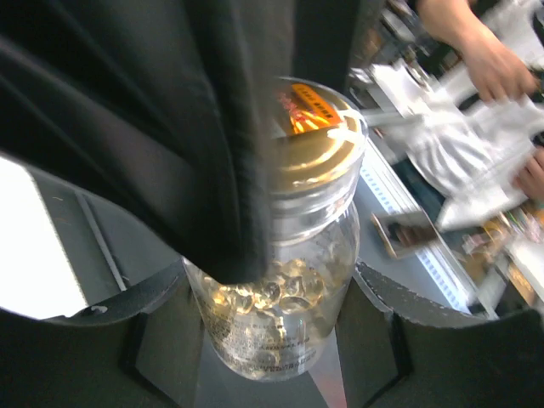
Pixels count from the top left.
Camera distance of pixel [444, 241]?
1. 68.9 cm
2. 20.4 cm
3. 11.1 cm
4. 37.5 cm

1. 68.9 cm

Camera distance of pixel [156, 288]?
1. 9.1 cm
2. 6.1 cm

1. 9.1 cm

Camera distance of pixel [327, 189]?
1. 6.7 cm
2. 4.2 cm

1. 6.7 cm

